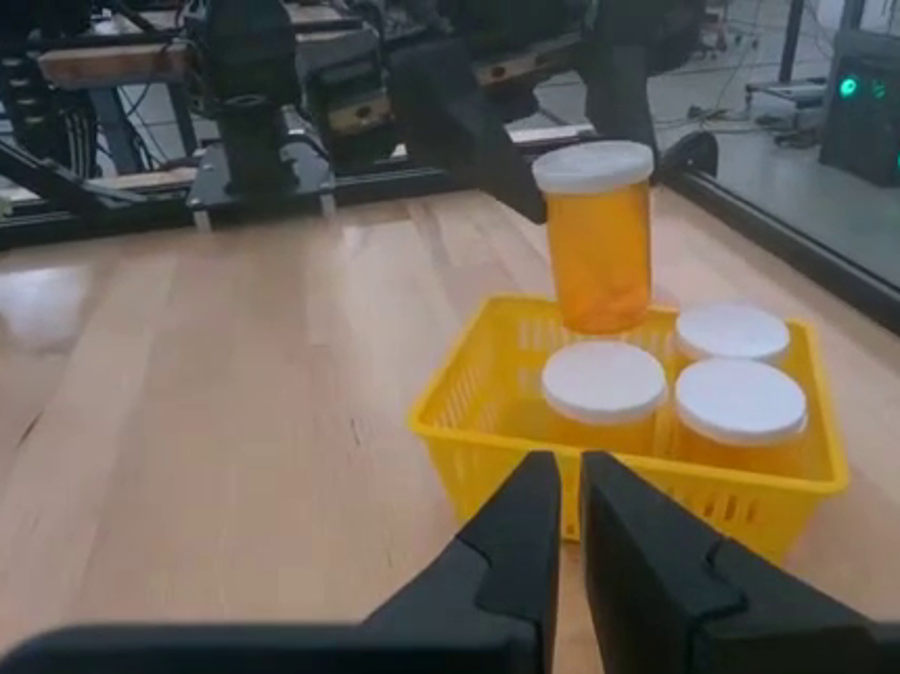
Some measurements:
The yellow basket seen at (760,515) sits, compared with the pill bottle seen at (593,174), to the right in the photo.
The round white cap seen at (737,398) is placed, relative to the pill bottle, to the right in this shot.
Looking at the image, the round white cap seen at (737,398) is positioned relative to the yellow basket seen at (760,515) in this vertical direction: up.
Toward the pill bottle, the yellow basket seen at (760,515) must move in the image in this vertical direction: up.
